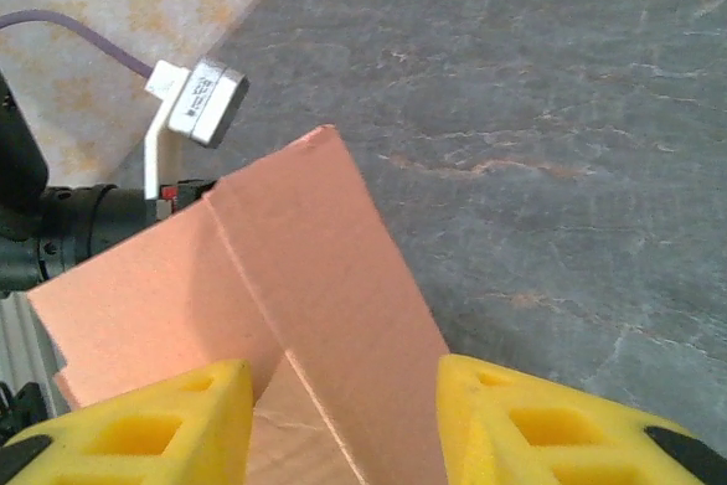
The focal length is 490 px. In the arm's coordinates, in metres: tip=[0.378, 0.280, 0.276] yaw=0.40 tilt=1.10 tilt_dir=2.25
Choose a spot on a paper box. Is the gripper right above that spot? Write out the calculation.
Paper box: at (280, 273)
Where the gripper would land: (549, 464)
Gap right in the picture: about -0.011 m
Gap up in the picture: about 0.022 m
Picture right, in the arm's axes = (cos(yaw), sin(yaw)) = (cos(0.40), sin(0.40)) = (0.921, 0.389)
Picture up, in the arm's axes = (-sin(yaw), cos(yaw)) = (-0.389, 0.921)
Move = gap right * picture right + gap up * picture up = -0.011 * (0.921, 0.389) + 0.022 * (-0.389, 0.921) = (-0.019, 0.016) m
Goal = tip + move = (0.378, 0.280) + (-0.019, 0.016) = (0.359, 0.296) m
Length of the move = sqrt((-0.019)^2 + 0.016^2) = 0.025 m
Lined up (within 0.02 m)? 0.025 >= 0.02, so no
